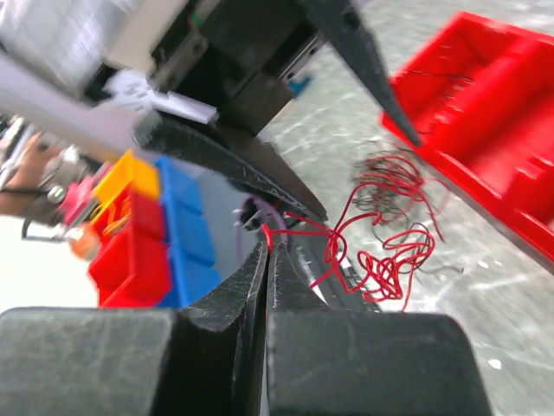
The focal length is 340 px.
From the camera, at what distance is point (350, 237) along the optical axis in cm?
52.7

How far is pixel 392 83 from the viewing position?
1.618 ft

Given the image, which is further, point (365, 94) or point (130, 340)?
point (365, 94)

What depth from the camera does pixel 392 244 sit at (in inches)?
18.67

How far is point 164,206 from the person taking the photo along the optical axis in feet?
2.294

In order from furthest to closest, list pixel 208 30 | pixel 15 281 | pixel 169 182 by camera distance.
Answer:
pixel 15 281 → pixel 169 182 → pixel 208 30

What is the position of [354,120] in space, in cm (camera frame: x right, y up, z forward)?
(12.9, 15.7, 62.3)

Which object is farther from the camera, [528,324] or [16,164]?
[16,164]

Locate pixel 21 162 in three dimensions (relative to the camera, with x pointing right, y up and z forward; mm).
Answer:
(-634, 107, 812)

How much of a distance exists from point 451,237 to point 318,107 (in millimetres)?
390

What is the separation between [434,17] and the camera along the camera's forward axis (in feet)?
1.964

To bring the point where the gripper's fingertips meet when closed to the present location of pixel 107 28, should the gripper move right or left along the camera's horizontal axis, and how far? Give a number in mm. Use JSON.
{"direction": "left", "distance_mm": 61}

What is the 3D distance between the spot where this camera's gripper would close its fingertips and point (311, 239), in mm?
427

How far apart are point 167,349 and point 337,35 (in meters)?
0.155

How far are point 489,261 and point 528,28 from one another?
345 millimetres

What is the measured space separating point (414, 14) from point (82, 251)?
0.879m

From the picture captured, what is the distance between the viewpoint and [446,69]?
50.8cm

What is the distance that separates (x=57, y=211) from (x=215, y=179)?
2.691 ft

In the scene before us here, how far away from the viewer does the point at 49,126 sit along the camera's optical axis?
0.717 metres

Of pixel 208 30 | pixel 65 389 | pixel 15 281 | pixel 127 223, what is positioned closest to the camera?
pixel 65 389

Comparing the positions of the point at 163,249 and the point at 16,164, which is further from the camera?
the point at 16,164

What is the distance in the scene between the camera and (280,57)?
19.4cm

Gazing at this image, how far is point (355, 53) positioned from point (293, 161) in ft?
1.732

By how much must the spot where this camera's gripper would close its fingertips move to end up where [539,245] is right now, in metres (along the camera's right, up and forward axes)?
(0.264, -0.021, 0.191)

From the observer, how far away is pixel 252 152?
0.200 meters

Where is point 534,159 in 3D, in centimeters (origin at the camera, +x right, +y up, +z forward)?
(24.6, 4.6, 33.1)

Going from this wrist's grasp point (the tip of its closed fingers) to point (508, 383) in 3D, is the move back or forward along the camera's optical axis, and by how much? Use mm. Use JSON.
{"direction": "forward", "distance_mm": 189}
